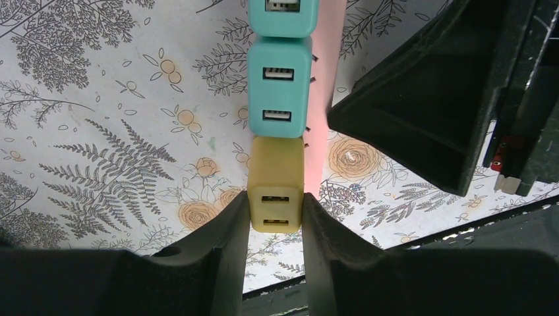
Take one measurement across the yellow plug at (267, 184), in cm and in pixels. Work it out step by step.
True span ~ 2.5 cm
Edges: (248, 184), (303, 185)
Span in pixels = sqrt((303 - 248)**2 + (185 - 184)**2) = 55 px
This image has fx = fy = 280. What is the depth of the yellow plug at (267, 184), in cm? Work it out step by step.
Depth = focal length * true span / span in pixels = 280 * 2.5 / 55 = 12.7 cm
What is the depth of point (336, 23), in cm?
14.3
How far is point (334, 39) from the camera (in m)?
0.147
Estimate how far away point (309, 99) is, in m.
0.162
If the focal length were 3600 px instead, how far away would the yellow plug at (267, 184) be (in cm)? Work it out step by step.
Depth = focal length * true span / span in pixels = 3600 * 2.5 / 55 = 163.6 cm
